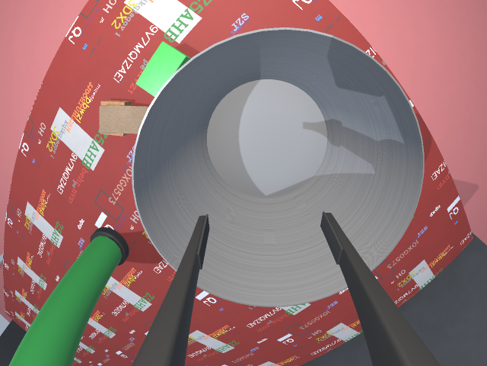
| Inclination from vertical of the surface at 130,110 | 71° |
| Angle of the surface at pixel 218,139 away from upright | 90° |
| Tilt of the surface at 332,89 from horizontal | 81° |
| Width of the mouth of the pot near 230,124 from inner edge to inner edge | 0.235 meters |
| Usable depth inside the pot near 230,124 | 0.204 meters |
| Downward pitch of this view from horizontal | 68° |
